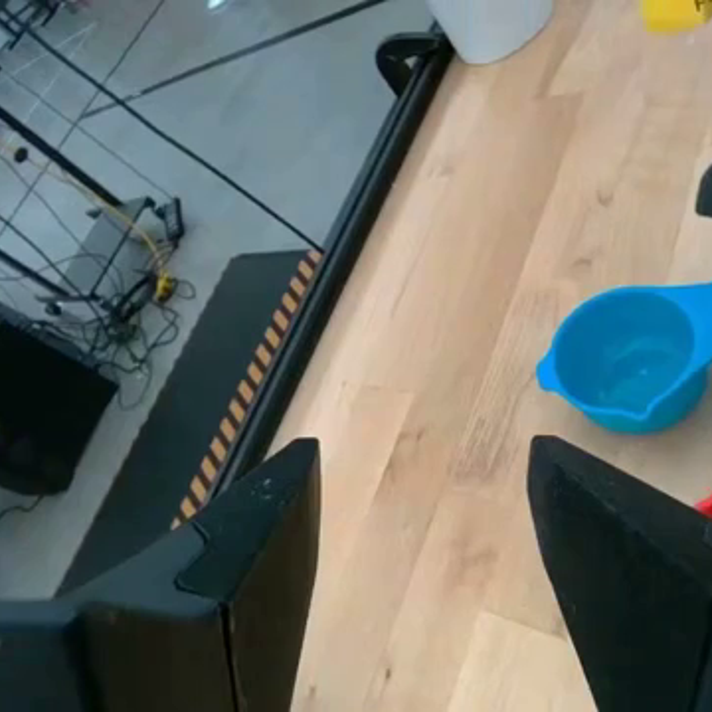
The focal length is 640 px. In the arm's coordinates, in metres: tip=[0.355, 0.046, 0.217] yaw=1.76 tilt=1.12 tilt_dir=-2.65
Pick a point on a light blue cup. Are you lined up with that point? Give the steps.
Light blue cup: at (641, 339)
Going straight down, the gripper lands at: (690, 707)
Offset right in the picture: about 0.030 m (as if seen from straight overhead; perspective puts the point's pixel left of the landing spot)
Offset up in the picture: about 0.169 m
Picture right, in the arm's axes = (cos(yaw), sin(yaw)) = (cos(1.76), sin(1.76)) = (-0.188, 0.982)
Picture up, in the arm's axes = (-sin(yaw), cos(yaw)) = (-0.982, -0.188)
Move = offset right * picture right + offset up * picture up = 0.030 * (-0.188, 0.982) + 0.169 * (-0.982, -0.188) = (-0.172, -0.002) m
Goal = tip + move = (0.355, 0.046) + (-0.172, -0.002) = (0.183, 0.044) m
Length of the move = sqrt((-0.172)^2 + (-0.002)^2) = 0.172 m
Lined up (within 0.02 m)? 0.172 >= 0.02, so no
